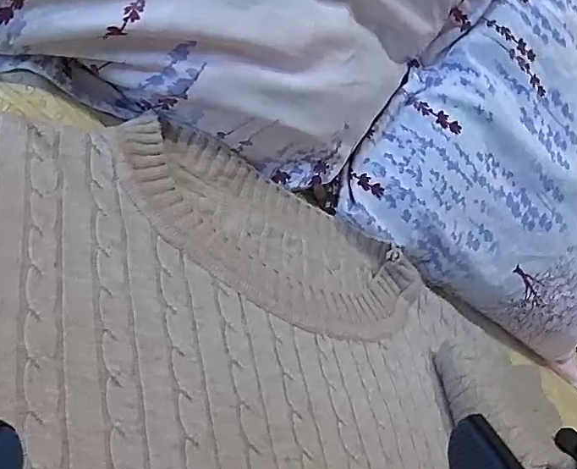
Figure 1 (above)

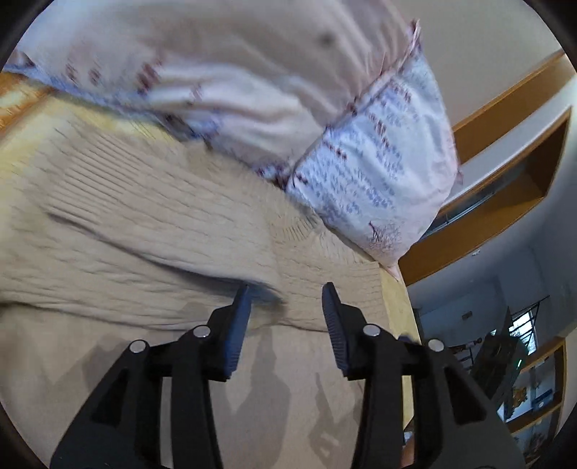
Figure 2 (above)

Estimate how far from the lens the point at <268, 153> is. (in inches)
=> 10.3 in.
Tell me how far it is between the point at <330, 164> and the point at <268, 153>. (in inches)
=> 3.8 in.
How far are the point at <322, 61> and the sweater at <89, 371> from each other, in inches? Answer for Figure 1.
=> 7.9 in.
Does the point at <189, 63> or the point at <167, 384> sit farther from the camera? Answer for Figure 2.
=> The point at <189, 63>.
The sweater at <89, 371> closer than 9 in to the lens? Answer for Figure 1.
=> Yes.
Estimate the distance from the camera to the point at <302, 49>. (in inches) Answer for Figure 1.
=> 10.4 in.
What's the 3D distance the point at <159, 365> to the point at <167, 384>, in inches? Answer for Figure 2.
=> 2.6 in.
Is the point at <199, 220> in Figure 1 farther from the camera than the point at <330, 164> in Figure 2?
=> No.
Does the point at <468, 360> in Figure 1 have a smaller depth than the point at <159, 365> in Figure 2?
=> No.
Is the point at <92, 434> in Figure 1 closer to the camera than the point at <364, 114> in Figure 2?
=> Yes.
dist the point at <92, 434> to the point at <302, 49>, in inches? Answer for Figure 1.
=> 8.3 in.
